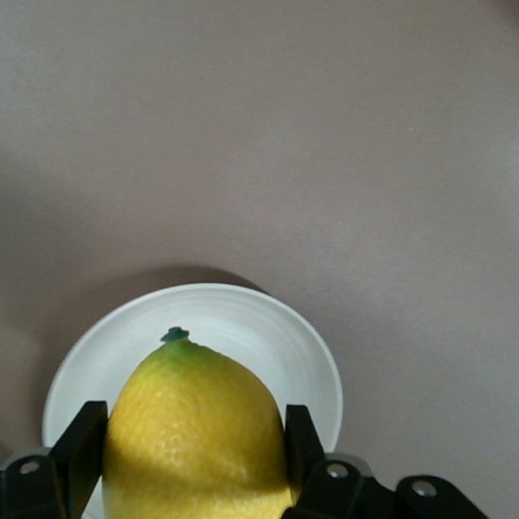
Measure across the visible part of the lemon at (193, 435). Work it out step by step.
Physical size: about 5.4 cm
Edges: (107, 435), (282, 435)
Apparent size = 282 - 107 = 175 px
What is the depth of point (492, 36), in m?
0.304
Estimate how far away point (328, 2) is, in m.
0.280
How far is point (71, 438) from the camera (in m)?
0.129
